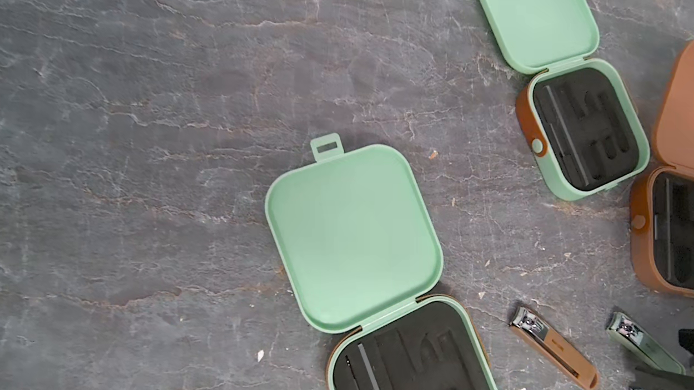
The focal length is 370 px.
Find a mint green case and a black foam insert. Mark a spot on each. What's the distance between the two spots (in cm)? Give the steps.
Mint green case: pixel (349, 220), depth ≈ 26.5 cm
Black foam insert: pixel (423, 356), depth ≈ 26.4 cm
Difference across the image ≈ 10.5 cm
Depth difference = 26.5 - 26.4 = 0.1 cm
Total distance = sqrt(difference across the image^2 + depth difference^2) = sqrt(10.5^2 + 0.1^2) = 10.5 cm
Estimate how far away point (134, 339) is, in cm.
22.8
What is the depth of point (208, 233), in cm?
25.0
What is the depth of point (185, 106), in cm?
25.9
